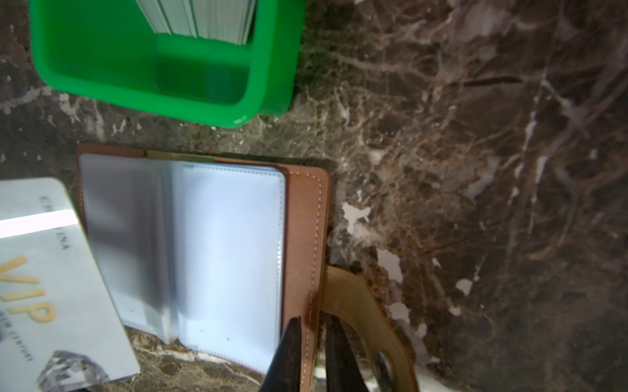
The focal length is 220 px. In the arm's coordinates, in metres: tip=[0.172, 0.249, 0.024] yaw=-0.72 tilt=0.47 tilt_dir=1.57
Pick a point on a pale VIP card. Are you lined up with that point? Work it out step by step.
Pale VIP card: at (64, 342)
Going straight down, the gripper lands at: (314, 319)
Error right in the image ~ -0.093 m
Error up in the image ~ 0.000 m
Image right, in the arm's axes = (cos(yaw), sin(yaw)) = (cos(-0.72), sin(-0.72)) = (0.752, -0.659)
Image up, in the arm's axes = (-sin(yaw), cos(yaw)) = (0.659, 0.752)
Move = error right * image right + error up * image up = -0.093 * (0.752, -0.659) + 0.000 * (0.659, 0.752) = (-0.070, 0.061) m
Goal = tip + move = (0.172, 0.249) + (-0.070, 0.061) = (0.102, 0.310) m
Length of the move = sqrt((-0.070)**2 + 0.061**2) = 0.093 m
Lined up (within 0.02 m)? 0.093 >= 0.02, so no
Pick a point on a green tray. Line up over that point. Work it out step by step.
Green tray: at (101, 56)
Going straight down, the gripper lands at: (314, 319)
Error right in the image ~ -0.086 m
Error up in the image ~ 0.108 m
Image right, in the arm's axes = (cos(yaw), sin(yaw)) = (cos(-0.72), sin(-0.72)) = (0.752, -0.659)
Image up, in the arm's axes = (-sin(yaw), cos(yaw)) = (0.659, 0.752)
Move = error right * image right + error up * image up = -0.086 * (0.752, -0.659) + 0.108 * (0.659, 0.752) = (0.007, 0.138) m
Goal = tip + move = (0.172, 0.249) + (0.007, 0.138) = (0.179, 0.387) m
Length of the move = sqrt(0.007**2 + 0.138**2) = 0.138 m
Lined up already (within 0.02 m)? 0.138 >= 0.02, so no
